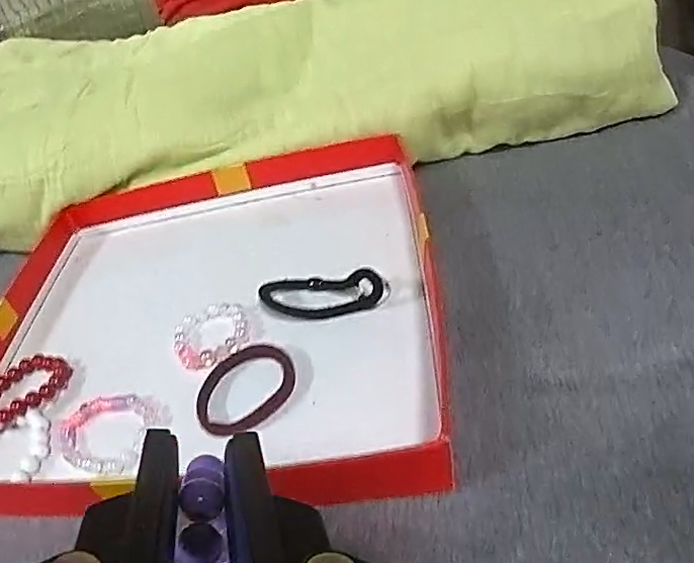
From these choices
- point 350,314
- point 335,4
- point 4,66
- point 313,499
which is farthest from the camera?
point 4,66

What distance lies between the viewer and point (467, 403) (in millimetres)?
267

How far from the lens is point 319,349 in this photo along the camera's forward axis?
11.95 inches

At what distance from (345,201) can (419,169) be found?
0.225ft

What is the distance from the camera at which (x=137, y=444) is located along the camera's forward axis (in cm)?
27.2

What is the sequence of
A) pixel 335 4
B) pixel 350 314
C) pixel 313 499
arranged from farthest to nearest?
pixel 335 4
pixel 350 314
pixel 313 499

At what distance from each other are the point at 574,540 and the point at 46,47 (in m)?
0.811

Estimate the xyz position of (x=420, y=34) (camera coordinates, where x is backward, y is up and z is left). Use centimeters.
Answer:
(-44.3, 18.3, -6.2)

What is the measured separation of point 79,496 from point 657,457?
0.792ft

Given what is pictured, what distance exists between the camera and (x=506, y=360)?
28.3 cm

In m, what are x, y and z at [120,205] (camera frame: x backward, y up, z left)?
(-0.453, 0.059, 0.172)

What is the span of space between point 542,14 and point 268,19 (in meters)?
0.239

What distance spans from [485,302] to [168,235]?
237mm

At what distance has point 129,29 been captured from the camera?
968 mm

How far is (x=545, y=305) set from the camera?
308 millimetres

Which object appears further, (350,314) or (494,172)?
(494,172)

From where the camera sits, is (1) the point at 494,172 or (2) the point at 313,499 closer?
(2) the point at 313,499

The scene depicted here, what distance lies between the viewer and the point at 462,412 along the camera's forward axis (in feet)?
0.863

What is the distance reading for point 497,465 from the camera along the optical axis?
0.779ft

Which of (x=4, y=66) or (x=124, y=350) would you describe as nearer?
(x=124, y=350)

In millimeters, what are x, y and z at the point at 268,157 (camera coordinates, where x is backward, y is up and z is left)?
(-438, 89, 55)

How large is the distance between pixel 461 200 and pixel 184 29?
467mm

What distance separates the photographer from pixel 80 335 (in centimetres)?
36.0
